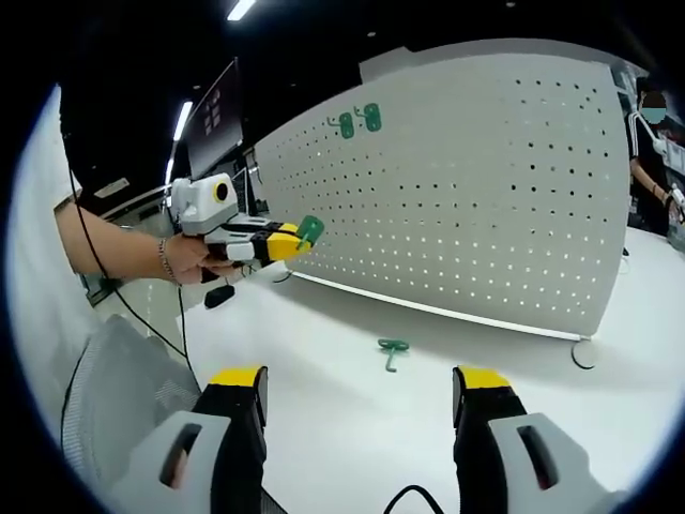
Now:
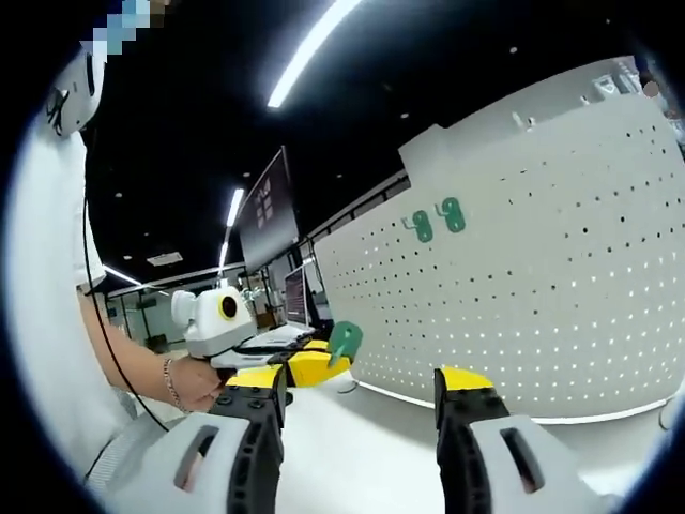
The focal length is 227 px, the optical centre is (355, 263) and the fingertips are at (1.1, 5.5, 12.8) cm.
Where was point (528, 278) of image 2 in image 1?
[451, 193]
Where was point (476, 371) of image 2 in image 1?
[402, 271]
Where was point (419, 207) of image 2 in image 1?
[345, 110]
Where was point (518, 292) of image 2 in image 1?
[442, 204]
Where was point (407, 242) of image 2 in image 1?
[333, 139]
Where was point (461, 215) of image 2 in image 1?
[379, 118]
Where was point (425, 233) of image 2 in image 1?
[348, 132]
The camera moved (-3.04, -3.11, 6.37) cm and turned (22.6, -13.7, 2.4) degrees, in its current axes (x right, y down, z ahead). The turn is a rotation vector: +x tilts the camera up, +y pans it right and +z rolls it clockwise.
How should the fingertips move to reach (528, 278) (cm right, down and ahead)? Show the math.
Same point in image 1: (451, 193)
Lens distortion: too large to triangulate
Estimated depth ≈ 19.9 cm
Right of the camera ≈ 19.4 cm
Down from the camera ≈ 1.8 cm
From the fingertips = (right, down, depth) − fingertips = (19.4, 1.8, 19.9) − (1.1, 5.5, 12.8) = (18.3, -3.7, 7.1) cm
Between the fingers? no
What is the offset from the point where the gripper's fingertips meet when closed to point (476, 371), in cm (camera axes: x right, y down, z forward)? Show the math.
Same point in image 1: (402, 271)
Lens distortion: too large to triangulate
Estimated depth ≈ 26.4 cm
Right of the camera ≈ 17.4 cm
Down from the camera ≈ 15.4 cm
From the fingertips = (right, down, depth) − fingertips = (17.4, 15.4, 26.4) − (1.1, 5.5, 12.8) = (16.3, 9.9, 13.6) cm
Between the fingers? no
